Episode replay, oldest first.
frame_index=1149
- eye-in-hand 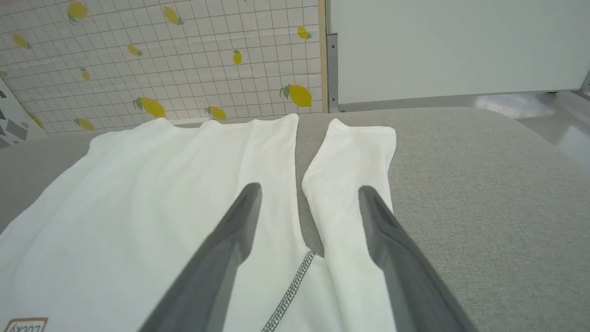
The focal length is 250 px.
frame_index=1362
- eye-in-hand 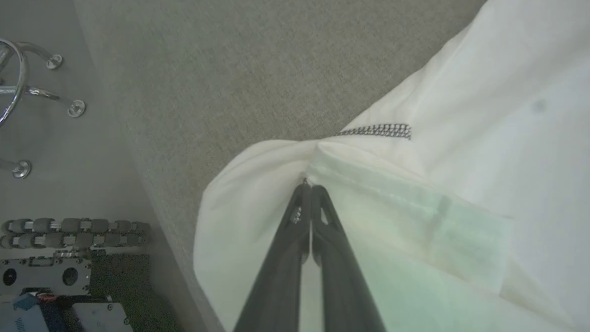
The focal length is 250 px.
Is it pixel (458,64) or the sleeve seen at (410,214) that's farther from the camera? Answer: Pixel (458,64) sits farther back.
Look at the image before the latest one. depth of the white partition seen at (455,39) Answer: Depth: 93.9 cm.
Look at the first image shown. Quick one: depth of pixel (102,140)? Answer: It's 41.8 cm away.
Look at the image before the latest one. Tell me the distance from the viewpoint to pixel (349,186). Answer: Around 27.4 cm.
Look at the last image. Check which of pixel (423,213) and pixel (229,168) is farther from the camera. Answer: I think pixel (229,168).
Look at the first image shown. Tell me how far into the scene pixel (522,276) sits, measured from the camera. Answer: The depth is 18.7 cm.
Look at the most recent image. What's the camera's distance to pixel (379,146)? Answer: I'd say 14.1 cm.
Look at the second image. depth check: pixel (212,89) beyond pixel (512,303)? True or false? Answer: True
